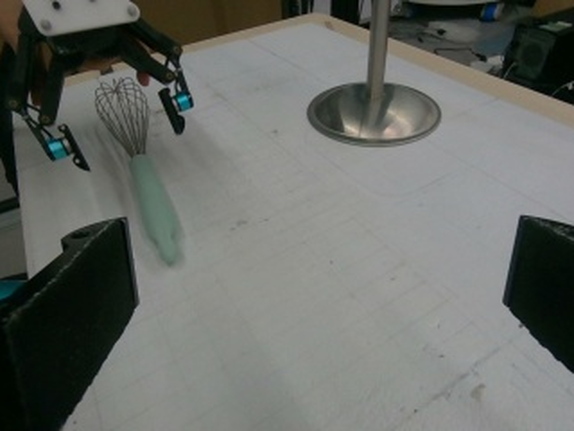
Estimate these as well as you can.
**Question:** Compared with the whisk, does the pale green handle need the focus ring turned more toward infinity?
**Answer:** no

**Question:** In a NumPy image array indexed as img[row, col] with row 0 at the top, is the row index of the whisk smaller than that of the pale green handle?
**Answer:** yes

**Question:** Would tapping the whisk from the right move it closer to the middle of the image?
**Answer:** no

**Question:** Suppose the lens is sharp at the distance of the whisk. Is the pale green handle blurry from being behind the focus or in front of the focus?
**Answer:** in front of the focus

